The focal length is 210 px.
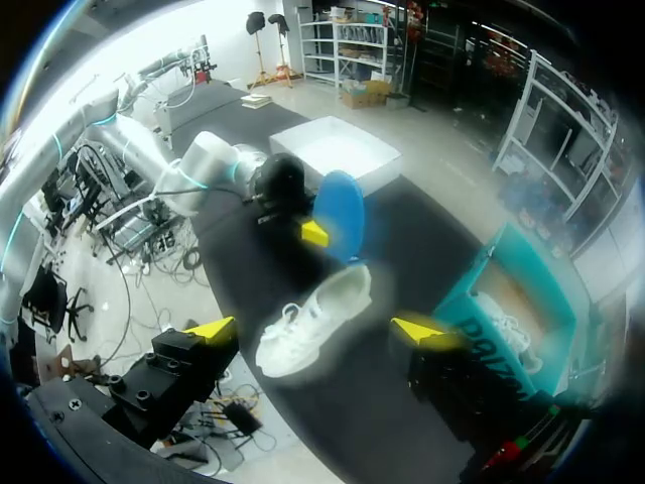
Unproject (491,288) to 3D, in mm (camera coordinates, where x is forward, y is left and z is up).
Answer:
(431, -484, -123)

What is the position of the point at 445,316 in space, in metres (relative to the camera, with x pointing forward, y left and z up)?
(0.377, -0.278, -0.154)

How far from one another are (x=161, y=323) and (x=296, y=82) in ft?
16.452

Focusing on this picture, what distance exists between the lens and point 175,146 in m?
0.991

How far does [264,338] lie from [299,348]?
6.9 centimetres

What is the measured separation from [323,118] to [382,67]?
2872 mm

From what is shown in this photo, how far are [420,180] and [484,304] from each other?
1689 millimetres

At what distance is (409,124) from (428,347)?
10.351ft

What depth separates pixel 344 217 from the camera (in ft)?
0.810

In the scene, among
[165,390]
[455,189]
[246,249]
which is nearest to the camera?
[165,390]

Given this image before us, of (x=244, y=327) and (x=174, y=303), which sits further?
(x=174, y=303)

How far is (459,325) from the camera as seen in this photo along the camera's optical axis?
0.344 meters

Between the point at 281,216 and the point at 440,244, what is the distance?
1.478 feet

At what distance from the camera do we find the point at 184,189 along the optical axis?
350 mm

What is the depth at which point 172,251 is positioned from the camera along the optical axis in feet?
4.894

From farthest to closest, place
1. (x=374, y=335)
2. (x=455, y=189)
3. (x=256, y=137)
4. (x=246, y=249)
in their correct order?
(x=455, y=189), (x=256, y=137), (x=246, y=249), (x=374, y=335)

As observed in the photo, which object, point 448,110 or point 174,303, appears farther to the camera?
point 448,110

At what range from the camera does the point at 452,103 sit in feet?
10.251

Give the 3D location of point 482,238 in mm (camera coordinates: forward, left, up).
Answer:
(1418, -1423, 50)

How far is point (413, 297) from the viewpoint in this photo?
457 millimetres

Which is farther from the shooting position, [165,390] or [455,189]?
[455,189]

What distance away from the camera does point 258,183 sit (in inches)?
13.67

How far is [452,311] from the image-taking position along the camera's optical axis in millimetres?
353
